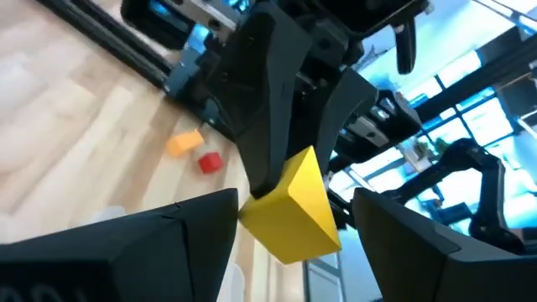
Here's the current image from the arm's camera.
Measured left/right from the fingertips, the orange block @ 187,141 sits 6 in left.
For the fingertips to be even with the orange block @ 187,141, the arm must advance 14 in.
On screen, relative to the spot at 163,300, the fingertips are higher.
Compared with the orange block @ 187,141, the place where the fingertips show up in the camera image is lower.
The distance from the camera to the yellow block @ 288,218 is 4 in.
